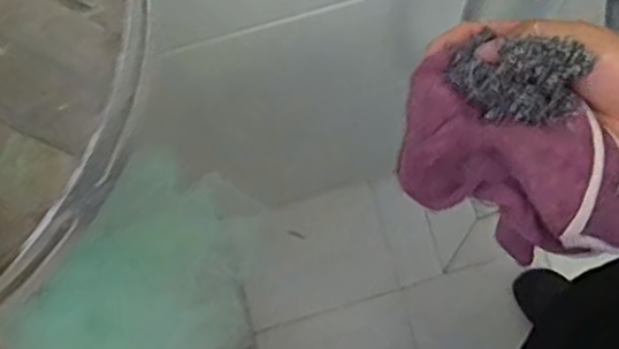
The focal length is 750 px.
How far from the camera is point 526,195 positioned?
0.386 meters

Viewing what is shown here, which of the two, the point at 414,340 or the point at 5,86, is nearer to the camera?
the point at 5,86

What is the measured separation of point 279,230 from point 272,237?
1.9 cm

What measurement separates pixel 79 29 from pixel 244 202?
1.032 m

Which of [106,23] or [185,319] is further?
[185,319]

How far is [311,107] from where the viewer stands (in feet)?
4.839

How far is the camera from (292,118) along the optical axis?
148.3 centimetres

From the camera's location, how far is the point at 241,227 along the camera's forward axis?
4.924 feet

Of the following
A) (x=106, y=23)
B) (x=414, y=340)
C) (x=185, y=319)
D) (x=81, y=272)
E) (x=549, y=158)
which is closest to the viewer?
(x=549, y=158)

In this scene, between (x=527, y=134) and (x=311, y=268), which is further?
(x=311, y=268)

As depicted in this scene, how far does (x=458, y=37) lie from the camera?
418mm

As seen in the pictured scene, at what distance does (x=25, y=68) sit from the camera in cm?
47.9

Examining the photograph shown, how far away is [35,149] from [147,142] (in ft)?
0.589

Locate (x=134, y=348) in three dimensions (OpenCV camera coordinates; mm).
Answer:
(-134, 134, 625)

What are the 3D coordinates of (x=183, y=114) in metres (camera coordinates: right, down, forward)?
(-0.234, -0.115, 1.456)

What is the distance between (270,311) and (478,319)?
0.406 m

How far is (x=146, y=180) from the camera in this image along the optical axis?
0.628 m

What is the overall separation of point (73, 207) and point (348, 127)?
1081 mm

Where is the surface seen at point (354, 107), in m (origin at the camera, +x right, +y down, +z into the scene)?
(0.091, -0.132, 1.473)

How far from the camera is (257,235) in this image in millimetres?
1507

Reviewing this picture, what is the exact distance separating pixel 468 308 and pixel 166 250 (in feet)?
3.241

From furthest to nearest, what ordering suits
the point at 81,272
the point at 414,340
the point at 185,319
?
the point at 414,340 > the point at 185,319 > the point at 81,272

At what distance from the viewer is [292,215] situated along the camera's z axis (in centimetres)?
151.5
